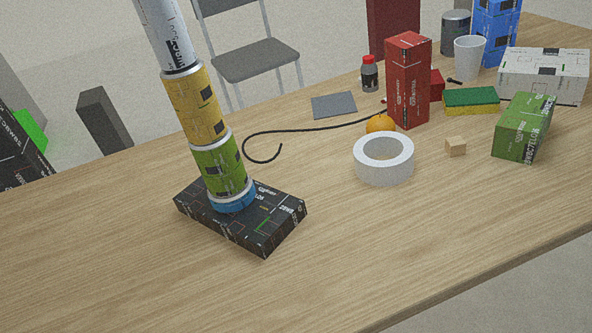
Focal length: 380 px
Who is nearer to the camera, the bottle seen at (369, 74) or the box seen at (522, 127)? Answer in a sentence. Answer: Of the bottle seen at (369, 74) and the box seen at (522, 127), the shallower in depth is the box.
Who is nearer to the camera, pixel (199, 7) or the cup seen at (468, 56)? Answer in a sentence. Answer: Of pixel (199, 7) and the cup seen at (468, 56), the shallower in depth is the cup seen at (468, 56).
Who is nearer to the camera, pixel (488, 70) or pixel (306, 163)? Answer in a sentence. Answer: Of pixel (488, 70) and pixel (306, 163), the shallower in depth is pixel (306, 163).
